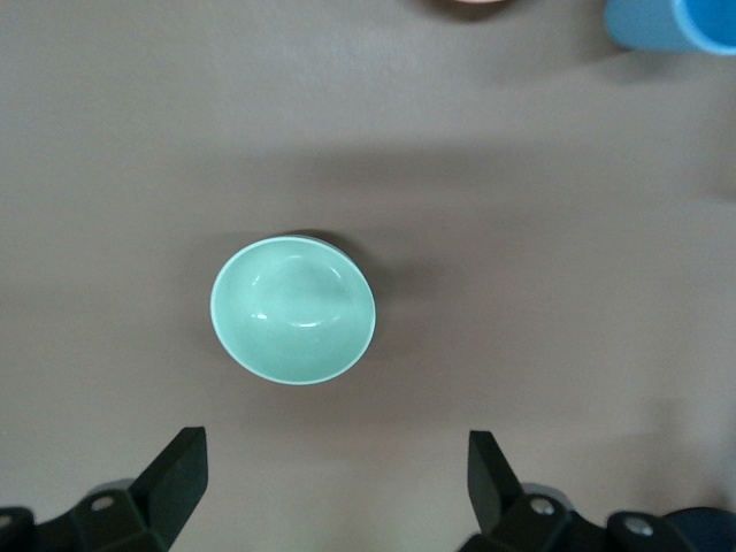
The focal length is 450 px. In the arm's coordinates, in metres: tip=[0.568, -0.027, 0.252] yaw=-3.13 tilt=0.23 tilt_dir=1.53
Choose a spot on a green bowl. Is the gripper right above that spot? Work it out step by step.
Green bowl: at (292, 307)
Going straight down, the gripper lands at: (357, 266)
Error right in the image ≈ -0.062 m
Error up in the image ≈ -0.052 m
Image right, in the arm's axes = (cos(yaw), sin(yaw)) = (cos(-3.13), sin(-3.13)) = (-1.000, -0.012)
Image up, in the arm's axes = (-sin(yaw), cos(yaw)) = (0.012, -1.000)
Move = error right * image right + error up * image up = -0.062 * (-1.000, -0.012) + (-0.052) * (0.012, -1.000) = (0.061, 0.053) m
Goal = tip + move = (0.568, -0.027) + (0.061, 0.053) = (0.629, 0.026) m
Length of the move = sqrt(0.061^2 + 0.053^2) = 0.081 m
Lined up (within 0.02 m)? 0.081 >= 0.02, so no
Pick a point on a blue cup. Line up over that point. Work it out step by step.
Blue cup: at (665, 25)
Going straight down, the gripper lands at: (357, 266)
Error right in the image ≈ 0.186 m
Error up in the image ≈ 0.163 m
Image right, in the arm's axes = (cos(yaw), sin(yaw)) = (cos(-3.13), sin(-3.13)) = (-1.000, -0.012)
Image up, in the arm's axes = (-sin(yaw), cos(yaw)) = (0.012, -1.000)
Move = error right * image right + error up * image up = 0.186 * (-1.000, -0.012) + 0.163 * (0.012, -1.000) = (-0.184, -0.165) m
Goal = tip + move = (0.568, -0.027) + (-0.184, -0.165) = (0.384, -0.192) m
Length of the move = sqrt((-0.184)^2 + (-0.165)^2) = 0.247 m
Lined up before moving (within 0.02 m)? 0.247 >= 0.02, so no
